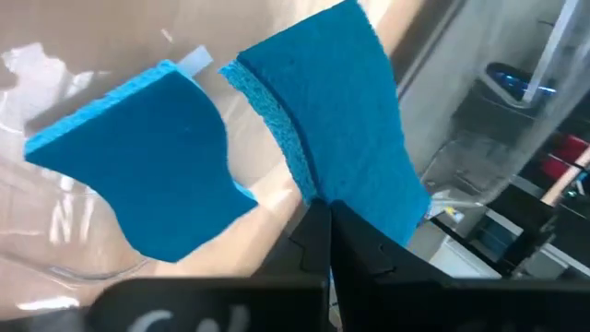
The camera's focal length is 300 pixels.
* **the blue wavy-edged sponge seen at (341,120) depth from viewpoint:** 4.8 in
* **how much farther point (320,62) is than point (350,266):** 1.9 in
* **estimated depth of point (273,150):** 8.1 in
